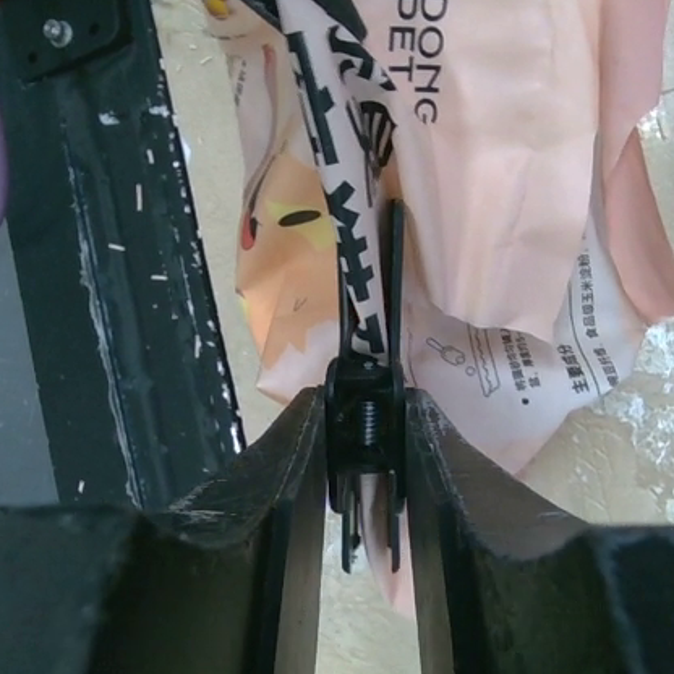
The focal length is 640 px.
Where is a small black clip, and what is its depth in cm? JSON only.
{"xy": [365, 404], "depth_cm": 13.8}
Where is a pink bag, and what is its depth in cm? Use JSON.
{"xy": [498, 85], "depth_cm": 15.4}
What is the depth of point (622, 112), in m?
0.158
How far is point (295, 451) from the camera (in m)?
0.104
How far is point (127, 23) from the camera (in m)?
0.317
